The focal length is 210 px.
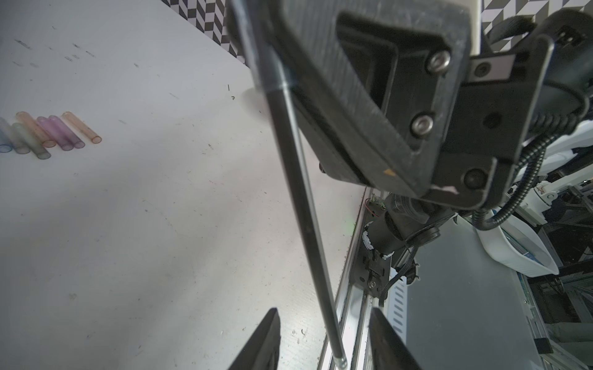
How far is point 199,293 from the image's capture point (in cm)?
23.3

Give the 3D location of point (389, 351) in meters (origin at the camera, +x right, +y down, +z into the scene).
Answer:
(0.024, 0.046, 0.066)

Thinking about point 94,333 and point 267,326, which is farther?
point 94,333

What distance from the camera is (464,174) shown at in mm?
80

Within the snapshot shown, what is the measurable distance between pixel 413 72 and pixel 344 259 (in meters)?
0.32

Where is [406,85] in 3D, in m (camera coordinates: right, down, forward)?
(0.034, -0.039, 0.076)

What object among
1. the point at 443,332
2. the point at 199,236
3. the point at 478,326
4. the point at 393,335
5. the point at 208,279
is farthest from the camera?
the point at 478,326

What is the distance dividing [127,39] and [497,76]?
0.56 m

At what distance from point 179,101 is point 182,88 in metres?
0.04

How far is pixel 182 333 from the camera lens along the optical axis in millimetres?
210

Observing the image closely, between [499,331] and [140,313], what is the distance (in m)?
0.63

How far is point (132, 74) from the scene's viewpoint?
1.142 ft

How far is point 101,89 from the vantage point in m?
0.31

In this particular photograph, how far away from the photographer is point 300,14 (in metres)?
0.04

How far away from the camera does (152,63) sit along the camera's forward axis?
38.2cm

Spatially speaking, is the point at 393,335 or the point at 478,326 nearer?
the point at 393,335

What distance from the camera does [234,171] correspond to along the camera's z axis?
343mm

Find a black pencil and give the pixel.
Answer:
(298, 179)
